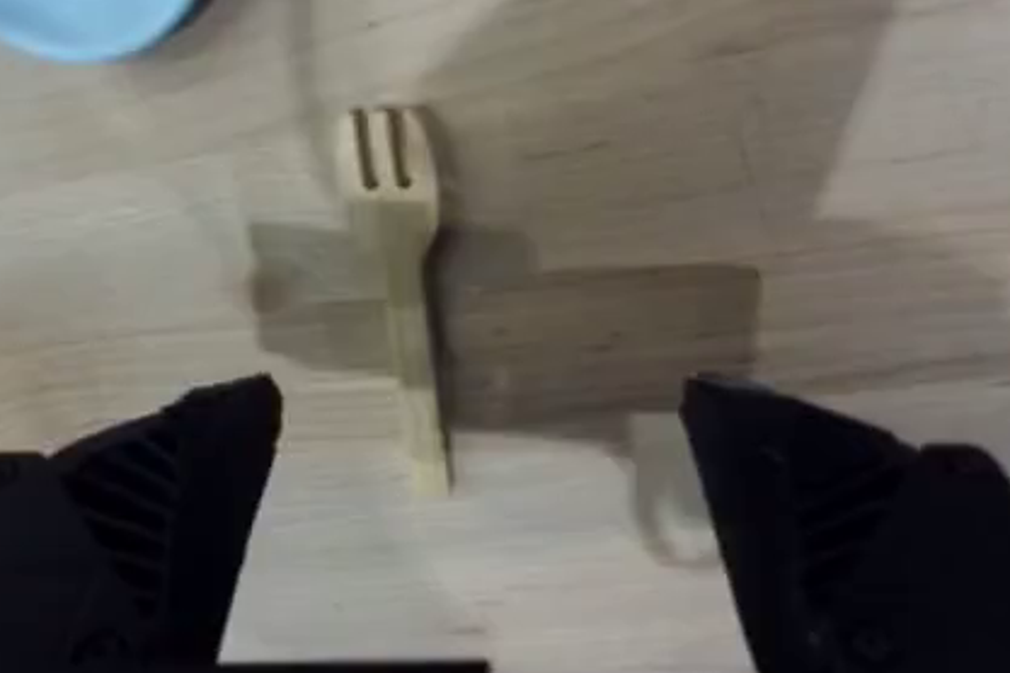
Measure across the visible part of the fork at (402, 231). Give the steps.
Actual span: about 9.8 cm
Edges: (375, 108), (450, 446)
Span in the image = sqrt((450 - 375)^2 + (446 - 108)^2) = 346 px
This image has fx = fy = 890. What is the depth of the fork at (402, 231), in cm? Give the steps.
Depth = focal length * actual span / span in the image = 890 * 9.8 / 346 = 25.2 cm
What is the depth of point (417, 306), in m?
0.238
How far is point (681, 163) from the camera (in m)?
0.212
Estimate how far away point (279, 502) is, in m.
0.279
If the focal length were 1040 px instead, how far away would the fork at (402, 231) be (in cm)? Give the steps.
Depth = focal length * actual span / span in the image = 1040 * 9.8 / 346 = 29.5 cm
